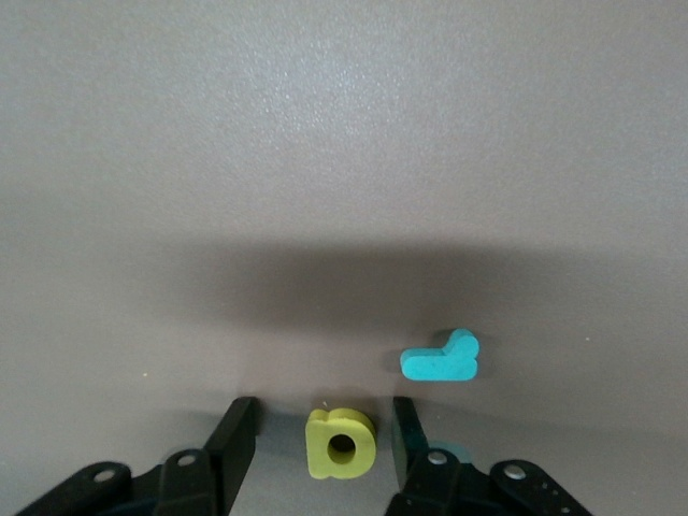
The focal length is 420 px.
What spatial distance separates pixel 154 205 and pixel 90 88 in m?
0.042

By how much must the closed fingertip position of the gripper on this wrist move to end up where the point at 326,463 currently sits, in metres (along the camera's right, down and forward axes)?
(0.003, 0.011, -0.014)

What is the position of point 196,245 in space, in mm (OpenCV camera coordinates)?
(-52, -6, 143)

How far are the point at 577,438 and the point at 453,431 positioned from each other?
0.150 feet

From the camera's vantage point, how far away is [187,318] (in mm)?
147

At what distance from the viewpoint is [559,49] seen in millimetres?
128

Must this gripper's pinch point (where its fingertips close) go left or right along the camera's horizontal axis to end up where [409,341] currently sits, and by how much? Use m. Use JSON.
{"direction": "right", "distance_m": 0.032}

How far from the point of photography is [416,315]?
0.145 meters

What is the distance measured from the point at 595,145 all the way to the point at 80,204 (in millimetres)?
172

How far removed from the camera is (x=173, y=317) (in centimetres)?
14.8

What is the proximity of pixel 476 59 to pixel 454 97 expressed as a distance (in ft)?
0.043

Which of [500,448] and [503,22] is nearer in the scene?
[503,22]

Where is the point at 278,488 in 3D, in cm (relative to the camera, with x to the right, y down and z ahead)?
(-2.6, 8.7, 15.9)

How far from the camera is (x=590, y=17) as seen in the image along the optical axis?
0.126m

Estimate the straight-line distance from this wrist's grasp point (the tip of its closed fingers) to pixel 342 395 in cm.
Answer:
2.1

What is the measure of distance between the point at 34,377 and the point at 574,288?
0.645 ft

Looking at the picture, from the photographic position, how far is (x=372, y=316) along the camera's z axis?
0.145 meters

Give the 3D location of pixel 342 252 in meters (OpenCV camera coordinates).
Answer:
(-0.002, -0.004, 0.141)

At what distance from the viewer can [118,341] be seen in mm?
150

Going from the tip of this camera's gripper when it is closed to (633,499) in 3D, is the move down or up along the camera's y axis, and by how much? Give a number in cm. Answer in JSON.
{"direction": "down", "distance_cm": 2.6}

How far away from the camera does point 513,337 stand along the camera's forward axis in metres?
0.145

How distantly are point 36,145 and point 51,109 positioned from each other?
13 mm

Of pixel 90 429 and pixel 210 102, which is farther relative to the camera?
pixel 90 429

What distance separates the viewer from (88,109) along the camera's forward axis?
135 mm
